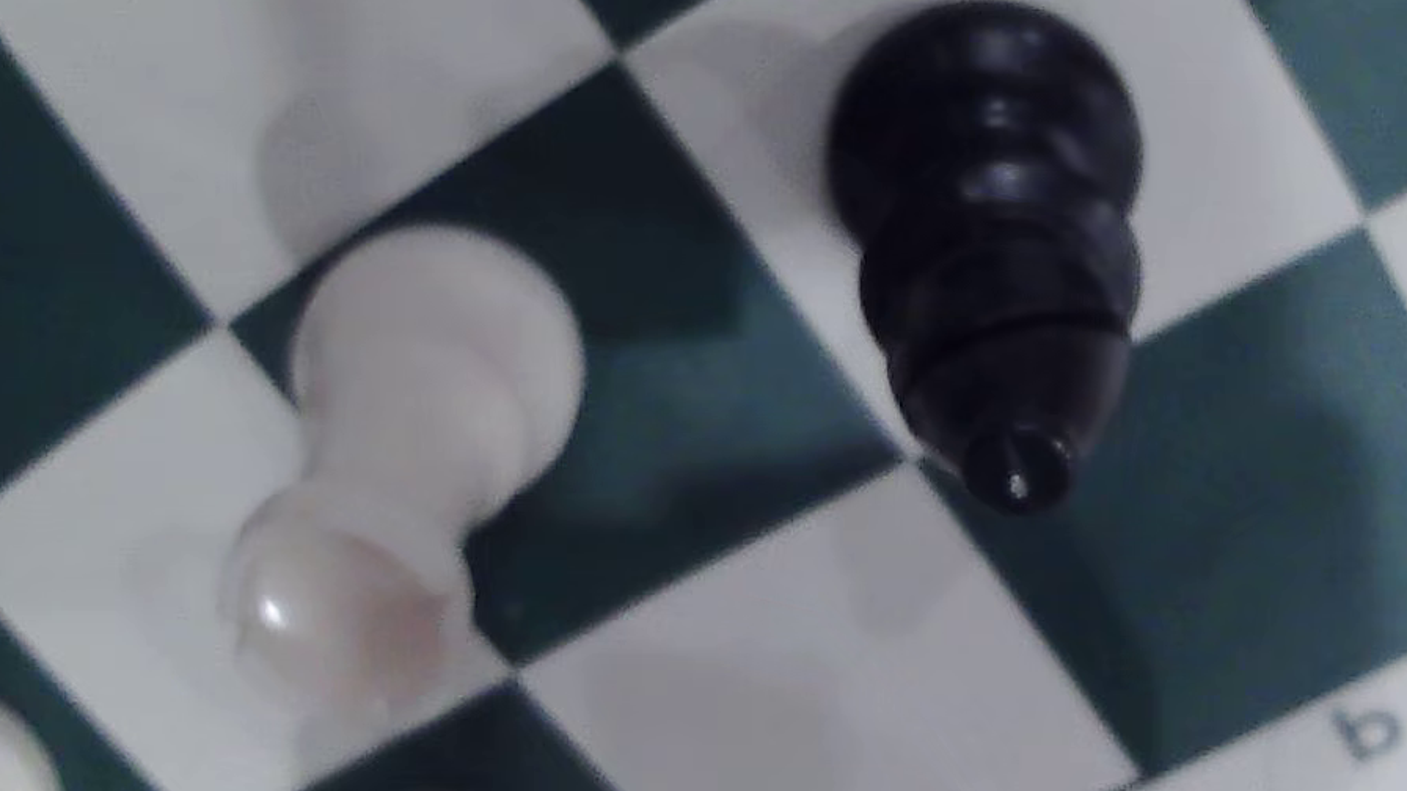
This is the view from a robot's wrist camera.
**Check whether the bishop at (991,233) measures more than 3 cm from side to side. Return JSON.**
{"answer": false}

